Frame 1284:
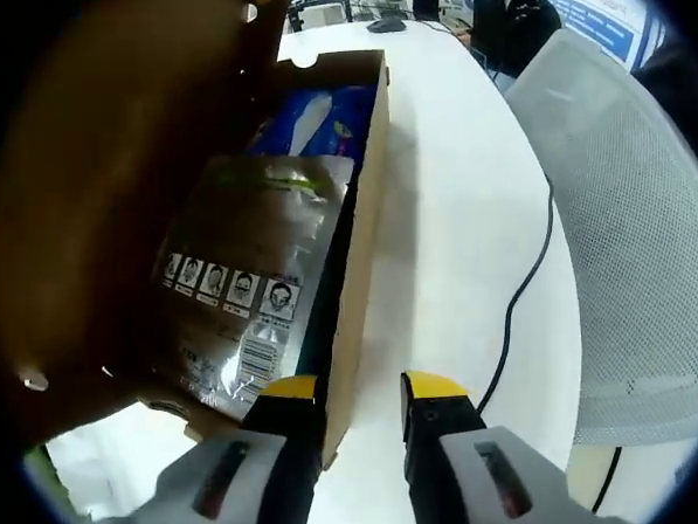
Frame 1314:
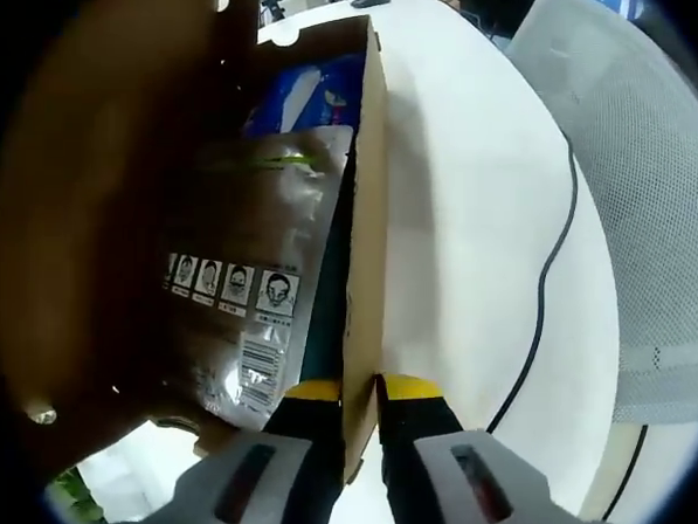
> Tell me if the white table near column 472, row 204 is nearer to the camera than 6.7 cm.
No.
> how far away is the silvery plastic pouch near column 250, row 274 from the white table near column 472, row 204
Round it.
14 cm.
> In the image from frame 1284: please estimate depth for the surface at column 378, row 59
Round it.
16 cm.
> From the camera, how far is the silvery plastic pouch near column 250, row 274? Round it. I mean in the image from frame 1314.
10 cm.
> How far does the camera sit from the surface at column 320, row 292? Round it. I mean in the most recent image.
10 cm.
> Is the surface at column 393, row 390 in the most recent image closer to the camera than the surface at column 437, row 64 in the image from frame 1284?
Yes.
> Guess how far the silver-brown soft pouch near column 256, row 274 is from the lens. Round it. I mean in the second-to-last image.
12 cm.
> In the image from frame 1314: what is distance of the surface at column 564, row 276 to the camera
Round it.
12 cm.
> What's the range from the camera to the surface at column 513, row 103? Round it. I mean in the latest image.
16 cm.
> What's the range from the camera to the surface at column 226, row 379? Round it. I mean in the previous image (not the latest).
10 cm.
